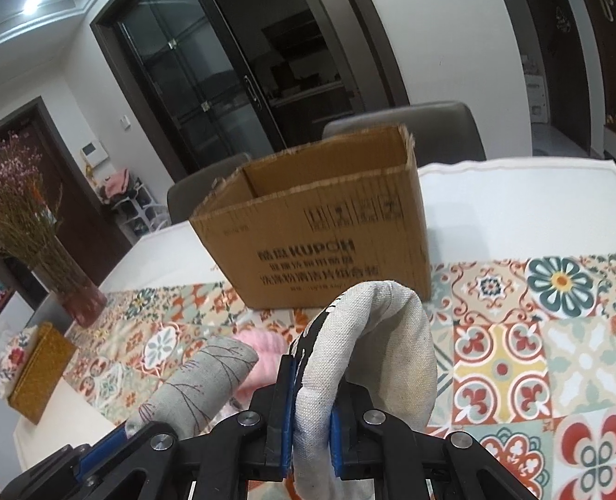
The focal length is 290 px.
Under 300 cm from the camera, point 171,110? Yes.
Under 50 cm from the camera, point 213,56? No.
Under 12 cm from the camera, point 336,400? Yes.
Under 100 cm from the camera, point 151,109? No.
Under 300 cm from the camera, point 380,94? Yes.
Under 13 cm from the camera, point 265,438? Yes.
